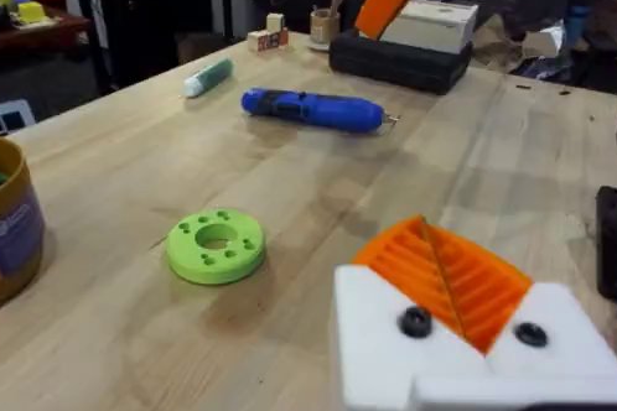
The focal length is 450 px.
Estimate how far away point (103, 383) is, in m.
0.310
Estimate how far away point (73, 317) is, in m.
0.354
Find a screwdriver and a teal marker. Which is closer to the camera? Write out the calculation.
Screwdriver: pixel (348, 114), depth ≈ 61.8 cm
Teal marker: pixel (211, 77), depth ≈ 74.5 cm
Depths: 61.8 < 74.5
Closer: screwdriver
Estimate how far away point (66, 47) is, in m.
3.520
